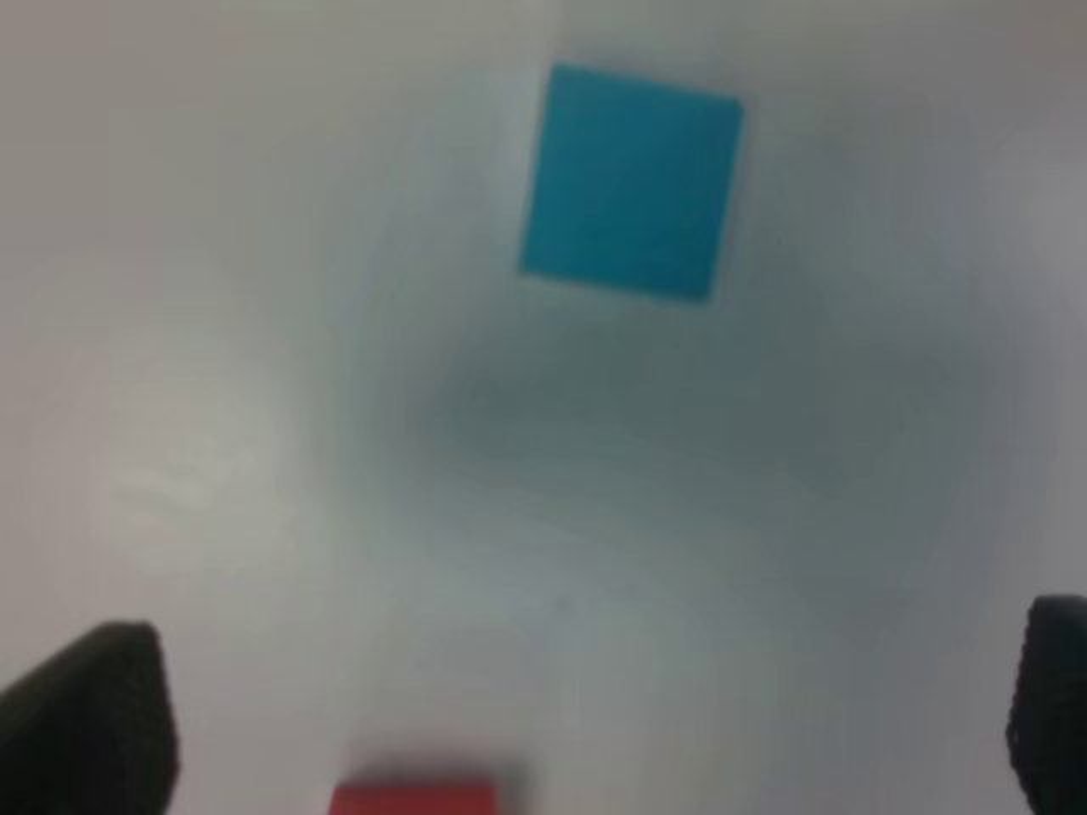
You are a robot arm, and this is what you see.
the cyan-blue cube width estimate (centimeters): 3.9
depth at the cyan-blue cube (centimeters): 20.5
